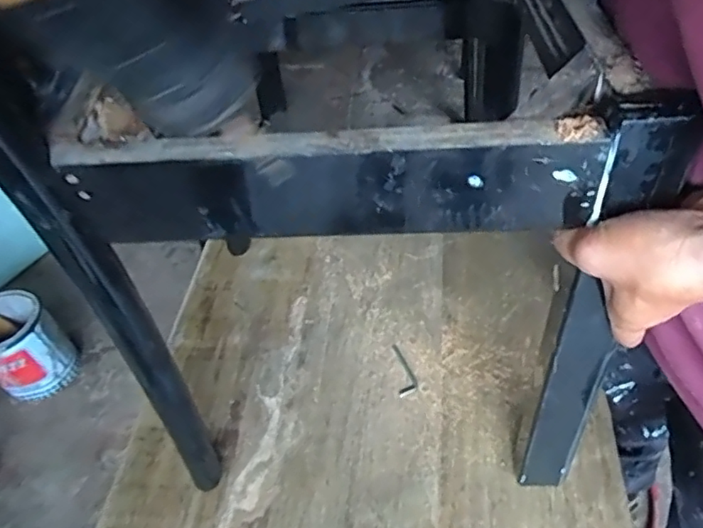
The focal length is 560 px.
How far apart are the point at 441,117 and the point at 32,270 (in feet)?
4.38

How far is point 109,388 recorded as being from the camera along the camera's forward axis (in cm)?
134.5

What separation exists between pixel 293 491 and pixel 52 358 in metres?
0.92

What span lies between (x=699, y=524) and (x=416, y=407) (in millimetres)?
306

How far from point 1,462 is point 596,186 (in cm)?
136.1

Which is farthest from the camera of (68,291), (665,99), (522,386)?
(68,291)

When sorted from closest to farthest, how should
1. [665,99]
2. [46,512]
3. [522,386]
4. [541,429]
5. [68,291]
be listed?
[665,99]
[541,429]
[522,386]
[46,512]
[68,291]

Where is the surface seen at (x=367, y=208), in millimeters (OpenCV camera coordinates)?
(10, -34, 345)

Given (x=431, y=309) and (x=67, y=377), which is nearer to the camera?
(x=431, y=309)

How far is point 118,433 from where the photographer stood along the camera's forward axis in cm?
128.2

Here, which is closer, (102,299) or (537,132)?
(537,132)

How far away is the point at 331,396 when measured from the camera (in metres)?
0.69

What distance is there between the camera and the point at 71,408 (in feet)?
4.35

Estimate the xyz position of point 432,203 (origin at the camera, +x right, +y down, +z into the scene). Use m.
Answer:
(0.049, -0.036, 0.337)

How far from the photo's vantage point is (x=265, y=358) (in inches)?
28.95

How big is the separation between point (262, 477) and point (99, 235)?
0.36 metres

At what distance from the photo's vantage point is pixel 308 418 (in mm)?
673

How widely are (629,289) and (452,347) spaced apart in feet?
1.35

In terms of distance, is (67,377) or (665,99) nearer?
(665,99)

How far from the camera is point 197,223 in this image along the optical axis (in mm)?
371

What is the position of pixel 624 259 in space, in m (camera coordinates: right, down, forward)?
(0.150, -0.003, 0.301)

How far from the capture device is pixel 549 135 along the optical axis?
0.30 meters

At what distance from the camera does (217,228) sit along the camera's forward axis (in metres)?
0.37
